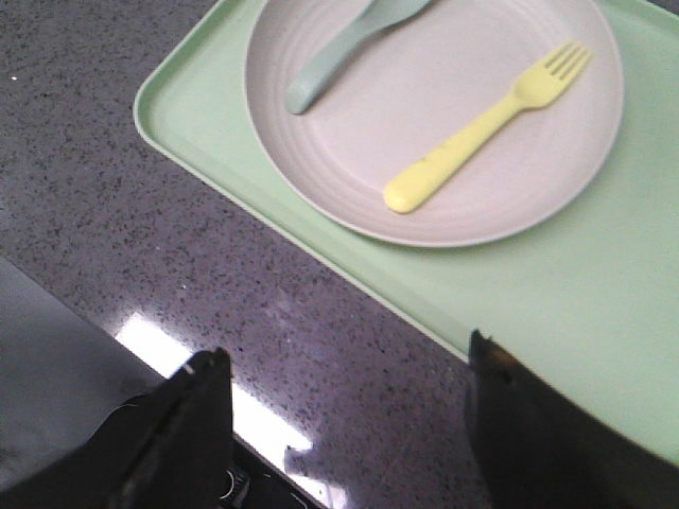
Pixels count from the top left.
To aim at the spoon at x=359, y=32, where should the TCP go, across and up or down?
right by 1.0 cm and up by 7.9 cm
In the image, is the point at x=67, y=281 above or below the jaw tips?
above
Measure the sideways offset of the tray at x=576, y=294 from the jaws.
right by 13.2 cm
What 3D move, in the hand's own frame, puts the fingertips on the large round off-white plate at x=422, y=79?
right by 5.2 cm, up by 5.1 cm and forward by 26.1 cm
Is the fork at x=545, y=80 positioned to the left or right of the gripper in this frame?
right
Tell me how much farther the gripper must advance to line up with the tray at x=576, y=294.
roughly 17.1 cm
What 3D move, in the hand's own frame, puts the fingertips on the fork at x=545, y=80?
right by 12.7 cm, up by 5.0 cm and forward by 24.9 cm
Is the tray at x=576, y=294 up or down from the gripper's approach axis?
down
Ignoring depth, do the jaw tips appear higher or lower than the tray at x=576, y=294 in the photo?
lower
